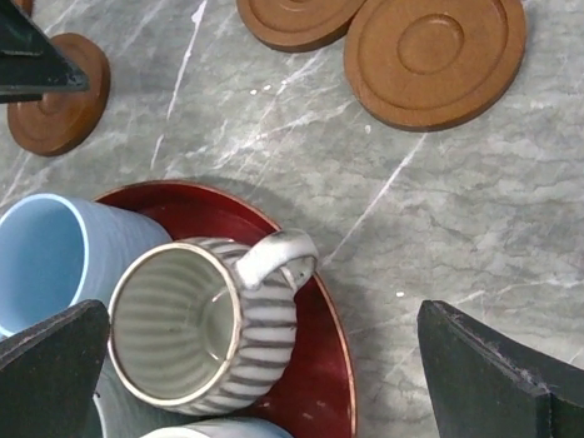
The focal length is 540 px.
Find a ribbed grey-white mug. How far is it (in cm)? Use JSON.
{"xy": [204, 325], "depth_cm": 34.5}
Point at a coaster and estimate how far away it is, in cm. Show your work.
Location: (437, 39)
Edge pixels: (345, 45), (524, 45)
Size in the image = 524 − 345 = 179 px
Real size ≈ 10.9 cm
Depth = focal length × real size / size in the image = 540 × 10.9 / 179 = 32.9 cm
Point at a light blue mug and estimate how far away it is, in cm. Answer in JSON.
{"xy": [64, 244], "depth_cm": 36.3}
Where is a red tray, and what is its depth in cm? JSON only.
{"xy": [310, 401], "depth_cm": 32.8}
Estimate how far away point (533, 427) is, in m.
0.082
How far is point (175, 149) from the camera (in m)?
0.410
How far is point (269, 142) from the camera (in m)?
0.378
